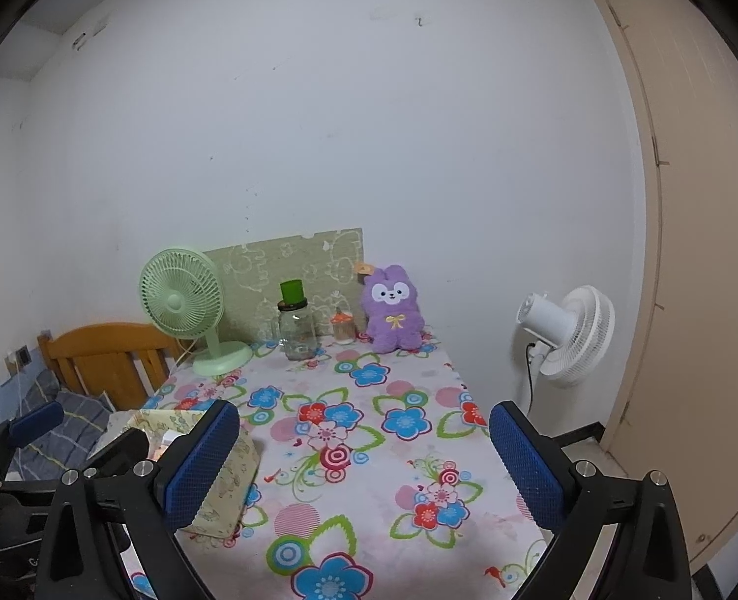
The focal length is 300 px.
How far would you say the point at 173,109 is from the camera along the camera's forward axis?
2.013ft

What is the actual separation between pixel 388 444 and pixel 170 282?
0.534 metres

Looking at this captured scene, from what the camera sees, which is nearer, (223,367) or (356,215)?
(223,367)

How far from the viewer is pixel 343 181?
72.6cm

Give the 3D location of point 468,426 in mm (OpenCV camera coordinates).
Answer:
(157, 196, 428)

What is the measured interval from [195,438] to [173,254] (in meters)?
0.599

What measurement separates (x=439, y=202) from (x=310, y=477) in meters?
0.688

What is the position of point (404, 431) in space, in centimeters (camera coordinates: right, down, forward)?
(5.6, 20.3, 43.8)

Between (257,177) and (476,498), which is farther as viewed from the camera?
(257,177)

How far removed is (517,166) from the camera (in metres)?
0.722

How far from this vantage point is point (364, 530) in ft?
0.889

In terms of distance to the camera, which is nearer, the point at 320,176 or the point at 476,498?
the point at 476,498

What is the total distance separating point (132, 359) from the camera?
32.21 inches

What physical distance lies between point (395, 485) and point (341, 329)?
0.461m

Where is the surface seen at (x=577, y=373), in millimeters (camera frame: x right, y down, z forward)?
(514, 172, 599)

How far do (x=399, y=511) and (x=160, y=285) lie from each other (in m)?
0.617

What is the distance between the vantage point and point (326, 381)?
601mm

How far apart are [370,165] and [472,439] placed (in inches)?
25.61

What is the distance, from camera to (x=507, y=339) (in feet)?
2.871

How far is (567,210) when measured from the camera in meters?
0.762

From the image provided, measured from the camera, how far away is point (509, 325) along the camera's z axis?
86.3 cm

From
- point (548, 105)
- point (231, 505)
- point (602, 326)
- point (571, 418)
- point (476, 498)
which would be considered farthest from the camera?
point (571, 418)

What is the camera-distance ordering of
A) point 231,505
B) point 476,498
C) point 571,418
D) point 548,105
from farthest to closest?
point 571,418 → point 548,105 → point 476,498 → point 231,505
